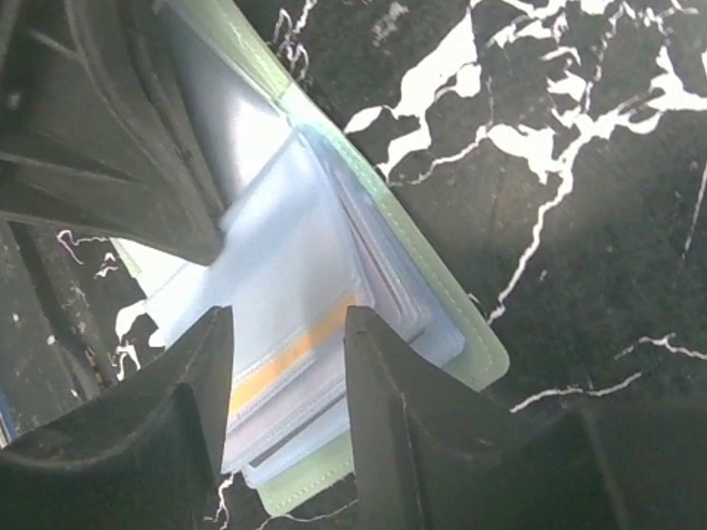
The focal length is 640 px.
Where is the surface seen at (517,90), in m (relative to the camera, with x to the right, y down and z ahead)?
(0.041, -0.044, 0.163)

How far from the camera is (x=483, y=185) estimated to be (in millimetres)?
171

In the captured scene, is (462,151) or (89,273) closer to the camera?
(462,151)

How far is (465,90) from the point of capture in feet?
0.56

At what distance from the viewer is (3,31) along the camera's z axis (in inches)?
5.42

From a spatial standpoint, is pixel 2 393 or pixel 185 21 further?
pixel 2 393

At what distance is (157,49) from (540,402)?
0.472ft

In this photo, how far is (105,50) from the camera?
0.15 m

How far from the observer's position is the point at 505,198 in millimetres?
169

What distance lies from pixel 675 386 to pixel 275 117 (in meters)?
0.13

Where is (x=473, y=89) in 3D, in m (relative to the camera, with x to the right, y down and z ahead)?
(0.031, -0.046, 0.169)

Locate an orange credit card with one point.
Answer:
(297,358)

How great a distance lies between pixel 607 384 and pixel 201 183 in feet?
0.42

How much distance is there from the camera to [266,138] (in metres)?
0.20

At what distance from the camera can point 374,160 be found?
0.612 ft

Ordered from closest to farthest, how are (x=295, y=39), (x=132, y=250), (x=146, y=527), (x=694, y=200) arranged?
(x=146, y=527) → (x=694, y=200) → (x=295, y=39) → (x=132, y=250)

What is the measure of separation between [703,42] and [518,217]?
0.06 meters

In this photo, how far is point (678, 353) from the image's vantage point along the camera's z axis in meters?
0.15
